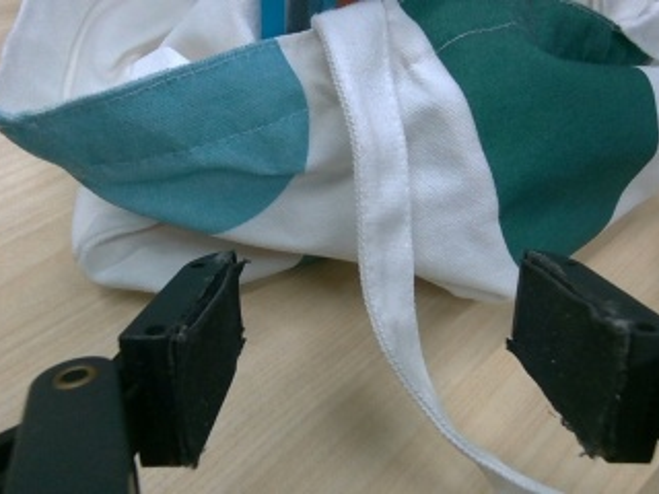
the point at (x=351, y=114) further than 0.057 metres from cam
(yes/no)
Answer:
yes
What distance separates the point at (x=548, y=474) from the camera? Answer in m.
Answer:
roughly 0.154 metres
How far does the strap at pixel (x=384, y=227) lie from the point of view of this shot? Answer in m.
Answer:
roughly 0.132 metres
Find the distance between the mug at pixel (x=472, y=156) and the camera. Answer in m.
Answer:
I can't spot any mug.
